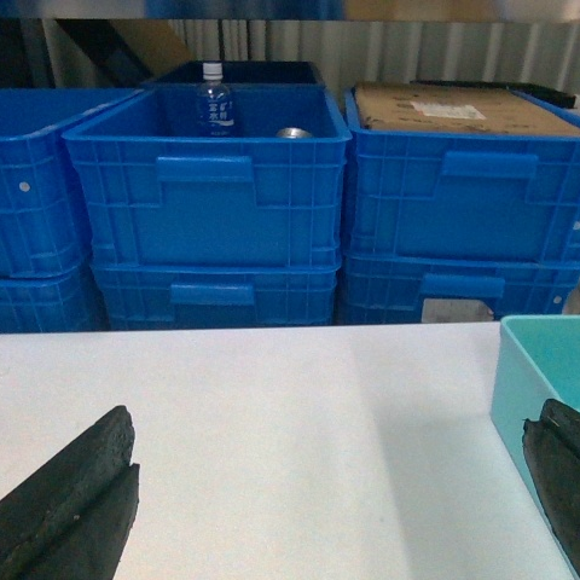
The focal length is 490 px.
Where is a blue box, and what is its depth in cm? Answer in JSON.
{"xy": [179, 198], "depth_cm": 55.5}
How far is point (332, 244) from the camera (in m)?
0.59
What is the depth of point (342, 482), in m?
0.39
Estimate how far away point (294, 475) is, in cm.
39.7
